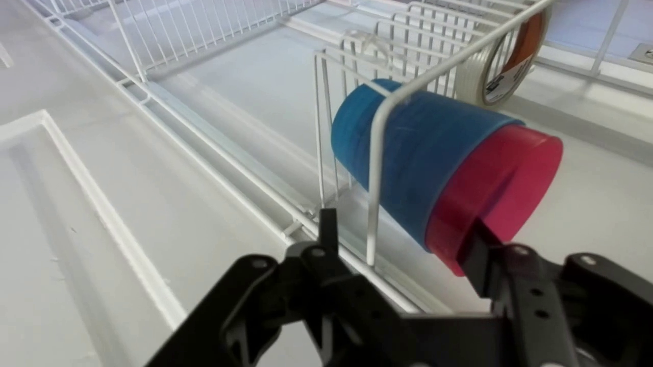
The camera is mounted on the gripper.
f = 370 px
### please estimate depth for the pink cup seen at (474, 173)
about 16.1 cm

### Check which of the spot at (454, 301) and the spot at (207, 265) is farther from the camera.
the spot at (207, 265)

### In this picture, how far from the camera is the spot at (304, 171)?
about 30.6 cm

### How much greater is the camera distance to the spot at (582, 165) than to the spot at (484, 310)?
about 6.7 cm

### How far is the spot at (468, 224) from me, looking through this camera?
about 14.8 cm

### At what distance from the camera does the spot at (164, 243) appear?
about 26.6 cm

